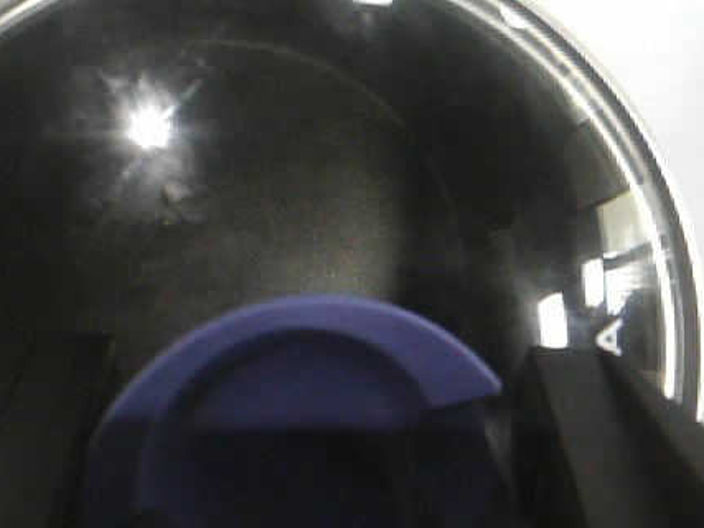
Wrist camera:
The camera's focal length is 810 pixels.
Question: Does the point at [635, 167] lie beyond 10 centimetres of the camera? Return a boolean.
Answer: true

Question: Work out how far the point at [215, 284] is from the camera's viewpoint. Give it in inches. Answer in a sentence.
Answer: From where the picture was taken, the point at [215, 284] is about 8.7 inches away.

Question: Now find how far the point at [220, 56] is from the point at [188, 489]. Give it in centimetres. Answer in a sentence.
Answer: The vector from the point at [188, 489] to the point at [220, 56] has a length of 13.2 centimetres.

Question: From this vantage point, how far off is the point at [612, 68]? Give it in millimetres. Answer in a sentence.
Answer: The camera sees the point at [612, 68] at a depth of 248 millimetres.

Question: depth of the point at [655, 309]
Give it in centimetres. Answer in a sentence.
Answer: From the viewpoint of this photo, the point at [655, 309] is 21.1 centimetres away.

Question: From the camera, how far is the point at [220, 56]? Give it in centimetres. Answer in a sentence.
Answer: In camera coordinates, the point at [220, 56] has a depth of 20.3 centimetres.

